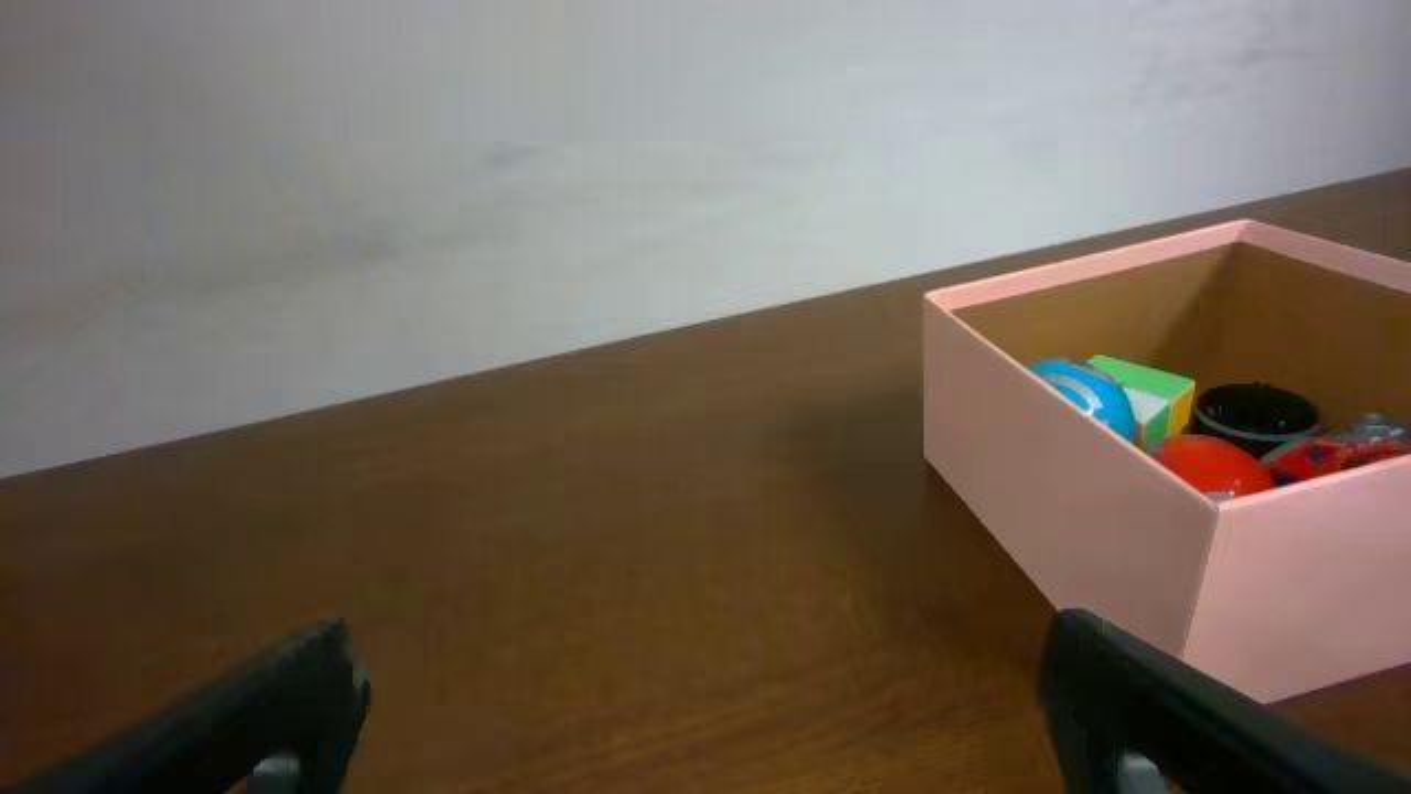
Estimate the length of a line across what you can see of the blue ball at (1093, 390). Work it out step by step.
Physical size ≈ 4.4 cm
Endpoints: (1047, 360), (1134, 418)
Size in the image = sqrt((1134 - 1047)^2 + (418 - 360)^2) = 105 px
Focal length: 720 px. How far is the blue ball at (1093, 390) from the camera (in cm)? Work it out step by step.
Depth = focal length * physical size / size in the image = 720 * 4.4 / 105 = 30.2 cm
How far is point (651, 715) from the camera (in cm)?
29.3
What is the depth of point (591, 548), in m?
0.393
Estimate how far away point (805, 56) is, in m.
0.559
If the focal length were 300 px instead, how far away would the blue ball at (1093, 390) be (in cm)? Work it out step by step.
Depth = focal length * physical size / size in the image = 300 * 4.4 / 105 = 12.6 cm
